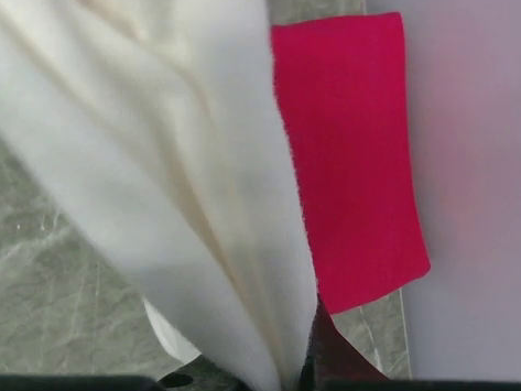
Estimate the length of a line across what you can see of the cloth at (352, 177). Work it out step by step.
Real span ≈ 24.3 cm
Edges: (335, 17), (366, 302)
Apparent span = √((366 - 335)² + (302 - 17)²) = 287 px
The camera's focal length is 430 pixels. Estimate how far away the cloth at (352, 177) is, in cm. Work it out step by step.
Depth = focal length × real span / apparent span = 430 × 24.3 / 287 = 36.4 cm
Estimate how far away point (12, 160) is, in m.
0.270
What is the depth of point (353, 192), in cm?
37.1
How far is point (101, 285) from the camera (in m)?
0.303
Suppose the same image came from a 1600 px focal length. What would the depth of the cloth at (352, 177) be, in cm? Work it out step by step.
Depth = focal length × real span / apparent span = 1600 × 24.3 / 287 = 135.5 cm
